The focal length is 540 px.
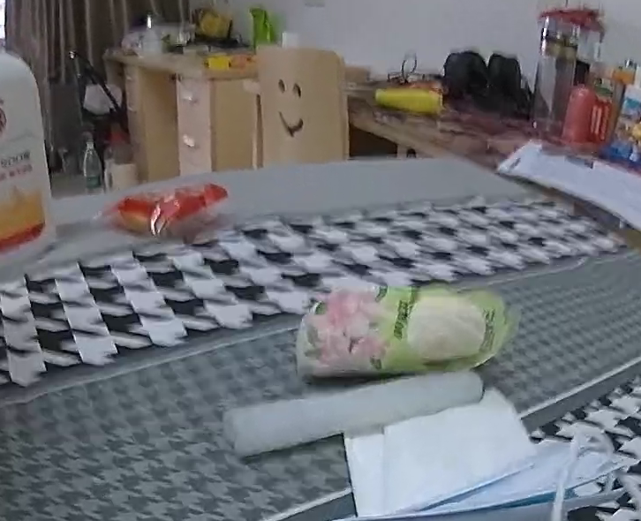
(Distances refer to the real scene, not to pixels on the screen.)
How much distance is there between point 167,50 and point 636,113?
6.998ft

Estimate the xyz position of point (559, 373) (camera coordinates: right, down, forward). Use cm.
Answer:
(12.5, 5.2, 26.0)

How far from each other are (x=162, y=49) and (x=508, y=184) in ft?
7.357

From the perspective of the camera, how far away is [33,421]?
0.195 meters

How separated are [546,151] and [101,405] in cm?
78.8

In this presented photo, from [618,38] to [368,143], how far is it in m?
0.641

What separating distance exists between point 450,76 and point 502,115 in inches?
6.83

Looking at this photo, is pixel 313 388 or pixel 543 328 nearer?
pixel 313 388

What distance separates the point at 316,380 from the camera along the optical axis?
0.234m

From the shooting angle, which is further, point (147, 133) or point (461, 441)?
point (147, 133)

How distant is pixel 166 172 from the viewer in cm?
248.9

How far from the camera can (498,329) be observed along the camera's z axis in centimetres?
22.2

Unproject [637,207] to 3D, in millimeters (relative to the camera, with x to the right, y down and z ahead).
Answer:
(404, -92, 616)

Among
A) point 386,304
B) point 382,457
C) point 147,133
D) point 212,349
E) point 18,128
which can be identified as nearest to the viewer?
point 382,457

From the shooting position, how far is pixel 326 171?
53.3 centimetres

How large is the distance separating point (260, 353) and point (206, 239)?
13.5cm

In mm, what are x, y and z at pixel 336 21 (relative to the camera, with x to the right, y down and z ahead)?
(79, -912, 1916)

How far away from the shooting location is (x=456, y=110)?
1.031 meters

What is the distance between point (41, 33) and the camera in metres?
2.847

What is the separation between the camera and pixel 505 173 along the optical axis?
0.630 metres

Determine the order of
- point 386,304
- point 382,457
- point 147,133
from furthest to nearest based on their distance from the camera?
point 147,133, point 386,304, point 382,457

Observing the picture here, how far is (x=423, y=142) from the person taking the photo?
0.777 meters

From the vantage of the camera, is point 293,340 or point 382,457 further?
point 293,340
